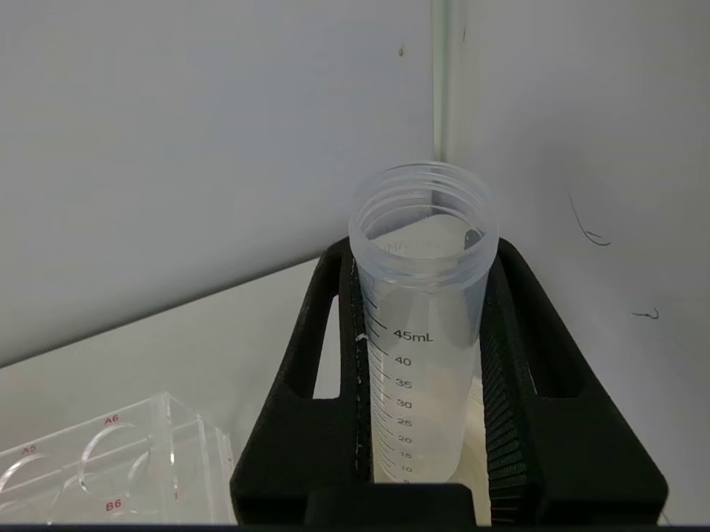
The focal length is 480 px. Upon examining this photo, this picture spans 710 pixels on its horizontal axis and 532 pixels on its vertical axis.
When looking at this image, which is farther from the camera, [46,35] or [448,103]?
[448,103]

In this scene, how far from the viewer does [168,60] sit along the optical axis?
0.225 m

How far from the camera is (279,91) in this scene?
25.5cm

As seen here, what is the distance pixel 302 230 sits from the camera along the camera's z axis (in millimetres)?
339

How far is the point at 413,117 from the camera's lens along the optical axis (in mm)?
299

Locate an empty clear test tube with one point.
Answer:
[421, 332]

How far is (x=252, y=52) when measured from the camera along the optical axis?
0.770 ft

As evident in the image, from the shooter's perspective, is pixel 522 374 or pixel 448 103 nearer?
pixel 522 374

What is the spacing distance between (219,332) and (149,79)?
159mm

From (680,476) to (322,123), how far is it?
0.248 m

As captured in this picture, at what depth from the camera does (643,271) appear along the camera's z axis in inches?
6.90

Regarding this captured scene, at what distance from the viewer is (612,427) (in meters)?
0.098

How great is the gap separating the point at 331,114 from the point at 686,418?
22.6 cm

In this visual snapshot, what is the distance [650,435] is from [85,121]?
30.0 cm

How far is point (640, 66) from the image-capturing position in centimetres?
14.4

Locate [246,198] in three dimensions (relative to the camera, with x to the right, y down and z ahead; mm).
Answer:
(-66, -42, 301)

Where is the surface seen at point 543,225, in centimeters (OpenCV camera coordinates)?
(9.6, -2.0, 23.8)

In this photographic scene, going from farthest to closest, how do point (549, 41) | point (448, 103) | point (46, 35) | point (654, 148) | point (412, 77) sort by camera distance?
point (448, 103) → point (412, 77) → point (46, 35) → point (549, 41) → point (654, 148)
